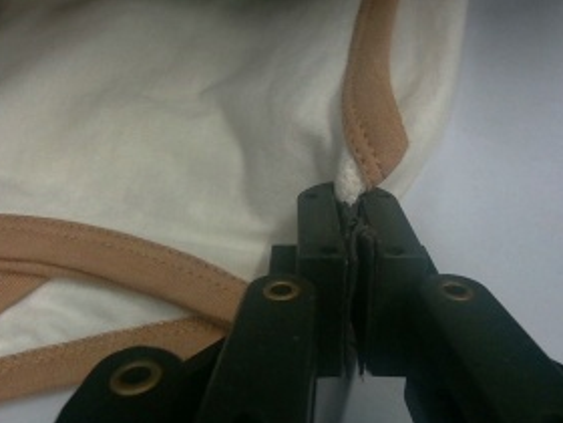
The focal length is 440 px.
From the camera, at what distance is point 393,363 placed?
0.080 m

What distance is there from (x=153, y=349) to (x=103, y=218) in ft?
0.161

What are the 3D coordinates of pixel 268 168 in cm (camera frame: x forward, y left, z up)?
(10.9, 0.3, 1.1)

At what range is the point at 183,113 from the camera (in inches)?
4.90

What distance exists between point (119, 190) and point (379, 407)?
0.253ft

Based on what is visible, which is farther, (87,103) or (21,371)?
(87,103)

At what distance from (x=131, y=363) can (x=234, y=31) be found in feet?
0.385

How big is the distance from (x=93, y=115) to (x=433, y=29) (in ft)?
0.347

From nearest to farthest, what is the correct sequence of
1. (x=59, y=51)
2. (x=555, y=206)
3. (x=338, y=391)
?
(x=338, y=391) → (x=555, y=206) → (x=59, y=51)

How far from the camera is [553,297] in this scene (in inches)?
4.14

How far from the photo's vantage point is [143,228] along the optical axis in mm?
102

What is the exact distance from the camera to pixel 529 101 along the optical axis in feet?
0.433

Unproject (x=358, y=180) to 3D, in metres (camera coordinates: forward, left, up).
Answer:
(0.102, -0.018, 0.007)

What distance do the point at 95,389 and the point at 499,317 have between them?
0.058 meters

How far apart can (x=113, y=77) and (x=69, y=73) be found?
0.044ft

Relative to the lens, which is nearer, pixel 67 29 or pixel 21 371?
pixel 21 371

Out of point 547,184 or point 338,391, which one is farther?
point 547,184

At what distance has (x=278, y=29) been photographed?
0.142m

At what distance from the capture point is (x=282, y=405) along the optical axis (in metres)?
0.052

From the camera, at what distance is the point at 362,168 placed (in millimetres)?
101

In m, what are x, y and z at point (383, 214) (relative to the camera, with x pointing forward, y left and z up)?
(0.089, -0.021, -0.001)

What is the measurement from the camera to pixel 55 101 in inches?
4.99

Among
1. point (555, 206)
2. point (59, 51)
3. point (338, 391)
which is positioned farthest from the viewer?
point (59, 51)
